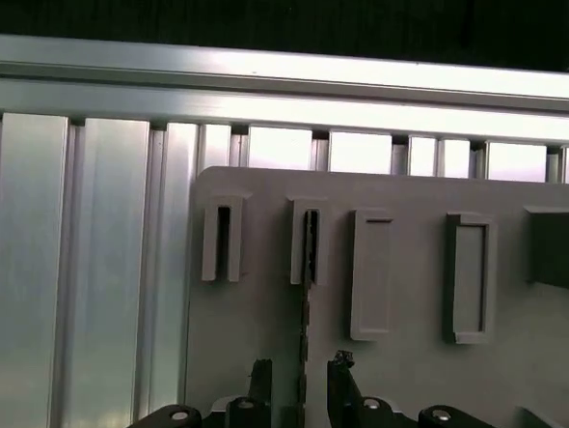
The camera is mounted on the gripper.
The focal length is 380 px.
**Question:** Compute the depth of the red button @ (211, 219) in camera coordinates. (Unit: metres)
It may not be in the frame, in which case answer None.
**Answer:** None

